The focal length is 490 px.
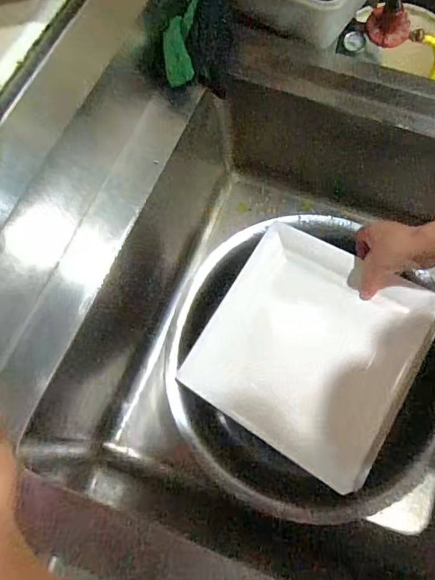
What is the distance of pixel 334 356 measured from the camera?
1.923 feet

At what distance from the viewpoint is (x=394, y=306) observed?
0.568 meters

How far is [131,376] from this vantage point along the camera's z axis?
764mm

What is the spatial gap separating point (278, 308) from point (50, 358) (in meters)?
0.274

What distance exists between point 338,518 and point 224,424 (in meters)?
0.173

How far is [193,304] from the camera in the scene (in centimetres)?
70.2

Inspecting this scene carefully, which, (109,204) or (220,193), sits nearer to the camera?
(109,204)

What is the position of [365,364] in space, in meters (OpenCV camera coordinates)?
(0.179, 0.084, 0.572)

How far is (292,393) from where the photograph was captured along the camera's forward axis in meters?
0.588

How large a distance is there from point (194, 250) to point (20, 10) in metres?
0.419

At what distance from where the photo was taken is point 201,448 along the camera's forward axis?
628 mm

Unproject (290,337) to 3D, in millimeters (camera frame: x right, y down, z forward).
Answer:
(96, 55, 614)

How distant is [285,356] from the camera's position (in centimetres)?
60.7

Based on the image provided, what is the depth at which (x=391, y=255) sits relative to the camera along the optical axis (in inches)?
20.13

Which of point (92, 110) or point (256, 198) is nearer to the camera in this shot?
point (92, 110)

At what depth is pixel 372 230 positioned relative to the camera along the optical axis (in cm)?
51.6

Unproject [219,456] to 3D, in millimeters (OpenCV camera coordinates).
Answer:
(9, 197, 626)

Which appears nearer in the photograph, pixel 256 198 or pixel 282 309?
pixel 282 309

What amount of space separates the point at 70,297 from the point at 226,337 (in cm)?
19.4

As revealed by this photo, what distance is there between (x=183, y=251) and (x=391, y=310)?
37.1 centimetres

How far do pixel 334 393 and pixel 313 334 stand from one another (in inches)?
2.95
